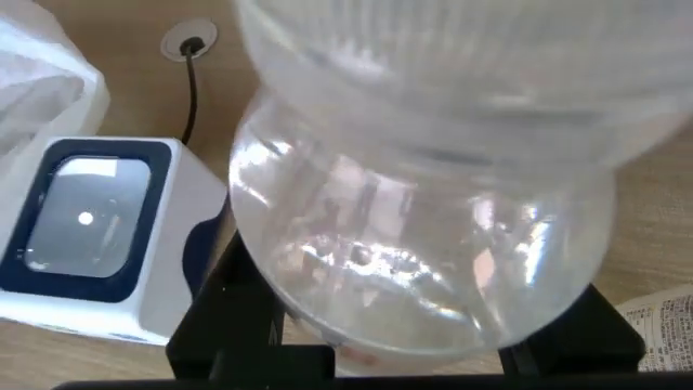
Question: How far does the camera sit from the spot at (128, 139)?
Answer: The depth is 20.3 cm.

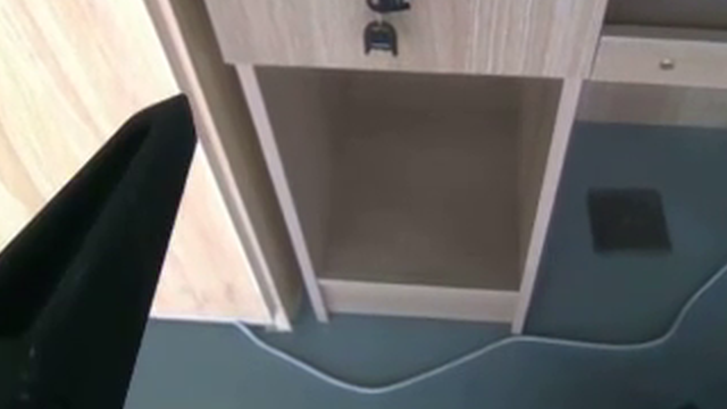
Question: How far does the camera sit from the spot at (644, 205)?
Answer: The depth is 119.6 cm.

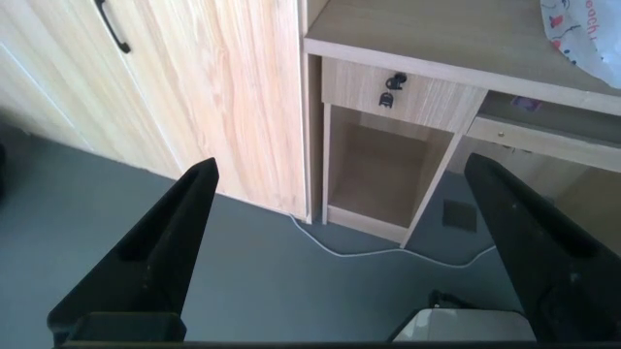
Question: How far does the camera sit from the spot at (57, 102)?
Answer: The depth is 108.5 cm.

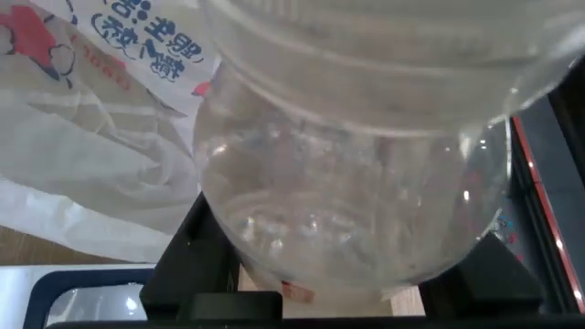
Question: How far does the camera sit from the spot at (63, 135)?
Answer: The depth is 25.3 cm.

